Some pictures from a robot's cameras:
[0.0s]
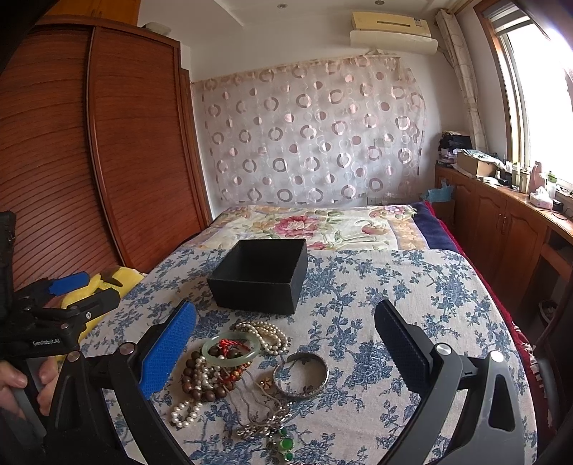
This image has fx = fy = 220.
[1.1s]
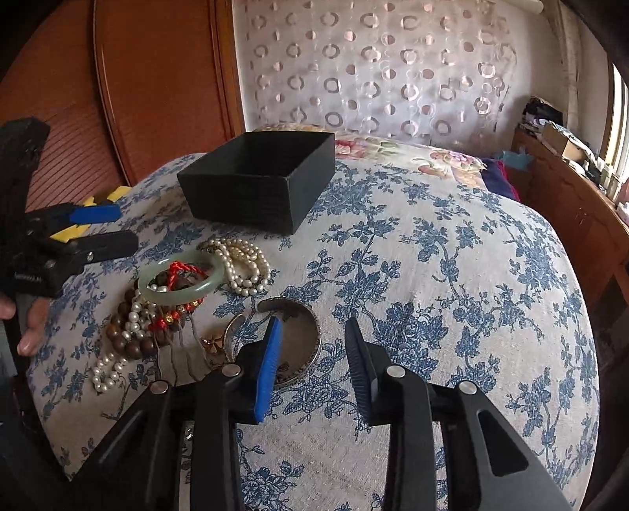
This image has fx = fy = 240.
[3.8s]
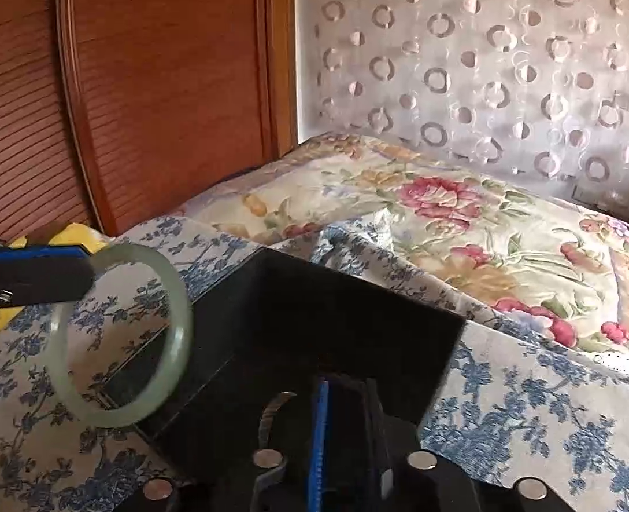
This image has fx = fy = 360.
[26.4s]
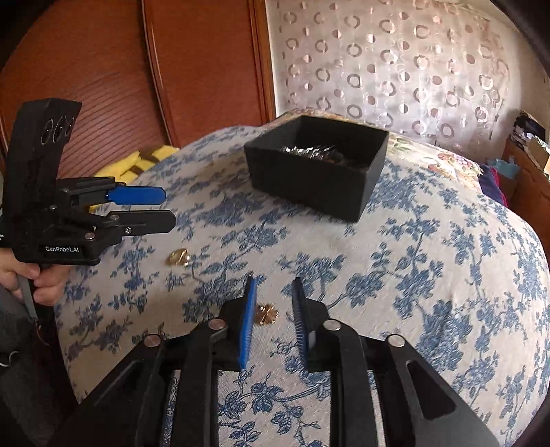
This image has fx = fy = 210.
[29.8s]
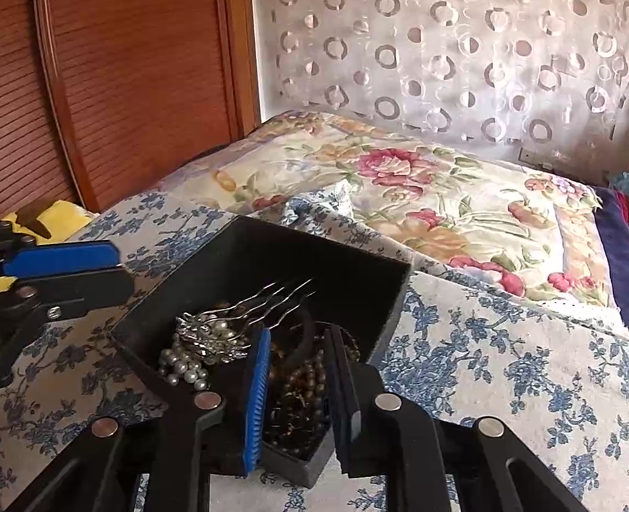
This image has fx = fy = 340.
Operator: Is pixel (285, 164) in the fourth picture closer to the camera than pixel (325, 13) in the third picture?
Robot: yes
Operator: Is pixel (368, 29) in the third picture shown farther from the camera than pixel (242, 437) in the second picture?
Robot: yes
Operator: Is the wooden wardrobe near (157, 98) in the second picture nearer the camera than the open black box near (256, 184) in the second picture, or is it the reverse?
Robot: the open black box
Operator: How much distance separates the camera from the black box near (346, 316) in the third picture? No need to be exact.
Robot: 0.2 m
